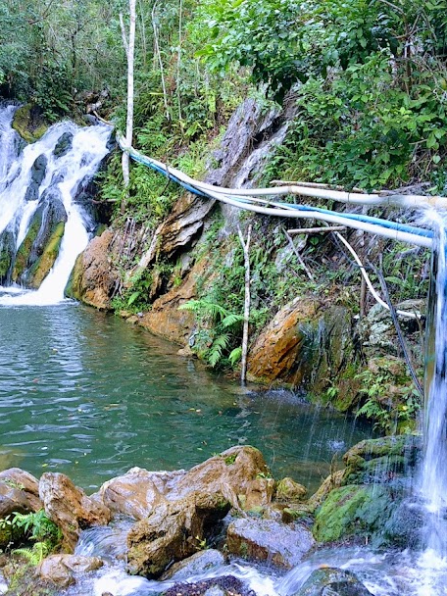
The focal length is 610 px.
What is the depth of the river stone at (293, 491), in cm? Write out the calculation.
Opposite edges: (275, 490), (307, 490)
Actual size ≈ 28.6 cm
Size in the image = 307 − 275 = 32 px
Distance from the camera = focal length × actual size / size in the image = 610 × 28.6 / 32 = 545.2 cm
